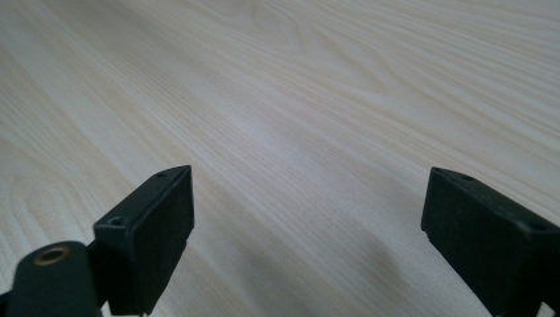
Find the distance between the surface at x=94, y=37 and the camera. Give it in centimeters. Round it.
20
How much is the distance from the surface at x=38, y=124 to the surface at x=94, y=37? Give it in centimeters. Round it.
8
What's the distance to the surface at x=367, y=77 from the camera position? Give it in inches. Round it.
7
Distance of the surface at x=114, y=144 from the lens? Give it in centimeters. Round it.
15
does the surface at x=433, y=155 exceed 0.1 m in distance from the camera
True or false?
True
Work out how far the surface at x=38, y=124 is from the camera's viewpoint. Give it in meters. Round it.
0.16
